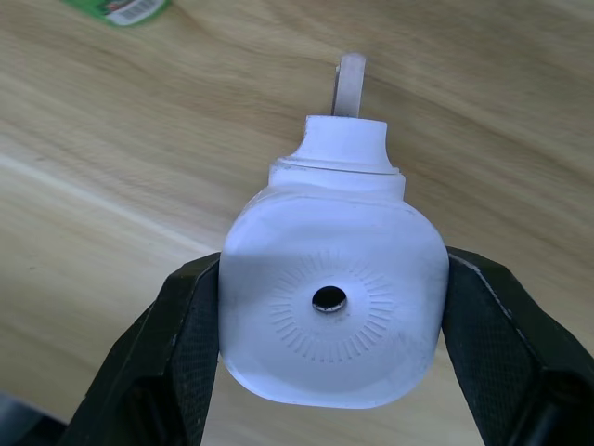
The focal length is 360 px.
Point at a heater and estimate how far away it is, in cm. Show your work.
Pixel: (329, 302)
Edge pixels: (321, 405), (354, 54)
Size in pixels = √((354 - 321)² + (405 - 54)²) = 353 px
Real size ≈ 9.7 cm
Depth = focal length · real size / size in pixels = 360 · 9.7 / 353 = 9.9 cm
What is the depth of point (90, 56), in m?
0.128
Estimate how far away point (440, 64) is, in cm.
11.3
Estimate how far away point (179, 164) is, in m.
0.132
